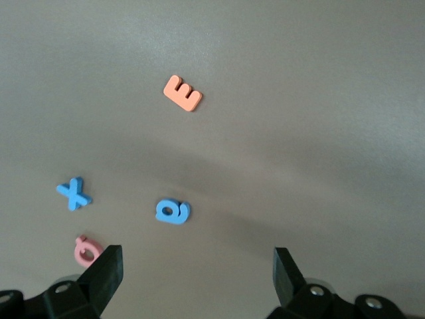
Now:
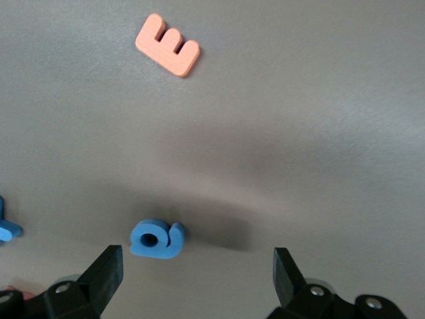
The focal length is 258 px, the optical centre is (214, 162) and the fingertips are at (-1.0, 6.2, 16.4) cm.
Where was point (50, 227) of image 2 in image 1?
[108, 199]
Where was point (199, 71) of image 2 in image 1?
[201, 108]
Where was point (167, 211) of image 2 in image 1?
[179, 193]
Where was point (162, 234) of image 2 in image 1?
[175, 207]
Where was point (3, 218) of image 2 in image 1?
[82, 191]
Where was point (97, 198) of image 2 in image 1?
[137, 182]
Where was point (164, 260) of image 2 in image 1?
[176, 225]
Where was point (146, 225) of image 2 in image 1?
[166, 201]
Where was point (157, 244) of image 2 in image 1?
[172, 214]
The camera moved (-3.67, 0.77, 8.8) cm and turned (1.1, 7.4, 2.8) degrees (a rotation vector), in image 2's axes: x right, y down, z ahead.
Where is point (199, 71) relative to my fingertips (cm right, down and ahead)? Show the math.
In image 1: (201, 108)
Lens distortion: small
Corrected for the turn = (201, 108) rotated by (-1.1, -7.4, -2.8) degrees = (165, 114)
Shift in y = 114 - 71 = 43 px
Pixels from centre = 114 - 162 = -48 px
Depth = (focal length * move down - pixels from centre * move ahead) / shift = (258 * 0.77 - (-48) * 8.8) / 43 = (198.66 - (-422.4)) / 43 = 621.06 / 43 = 14.4 cm
Right of the camera = (x - centre x) * depth / focal length = (199 - 214) * 14.4 / 258 = -0.8 cm
Down from the camera = (y - centre y) * depth / focal length = (71 - 162) * 14.4 / 258 = -5.1 cm
Offset = (right, down, depth) - fingertips = (-0.8, -5.1, 14.4) - (-1.0, 6.2, 16.4) = (0.2, -11.3, -2.0) cm
Is that point where the fingertips would close? no
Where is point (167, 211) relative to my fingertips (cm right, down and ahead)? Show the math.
In image 1: (179, 193)
Lens distortion: small
Corrected for the turn = (179, 193) rotated by (-1.1, -7.4, -2.8) degrees = (146, 201)
Shift in x = 146 - 167 = -21 px
Pixels from centre = 146 - 214 = -68 px
Depth = (focal length * move right - pixels from centre * move ahead) / shift = (258 * (-3.67) - (-68) * 8.8) / (-21) = (-946.86 - (-598.4)) / (-21) = -348.46 / (-21) = 16.6 cm
Right of the camera = (x - centre x) * depth / focal length = (167 - 214) * 16.6 / 258 = -3.0 cm
Down from the camera = (y - centre y) * depth / focal length = (211 - 162) * 16.6 / 258 = 3.2 cm
Offset = (right, down, depth) - fingertips = (-3.0, 3.2, 16.6) - (-1.0, 6.2, 16.4) = (-2.0, -3.0, 0.2) cm
Is that point where the fingertips would close? no
